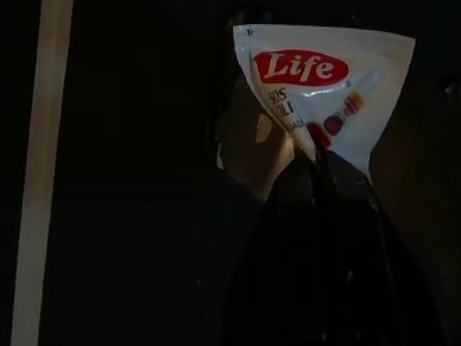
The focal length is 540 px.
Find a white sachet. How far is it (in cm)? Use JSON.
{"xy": [318, 79], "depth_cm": 12.4}
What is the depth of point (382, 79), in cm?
13.0
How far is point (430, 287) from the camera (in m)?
0.075
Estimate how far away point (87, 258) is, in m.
0.575
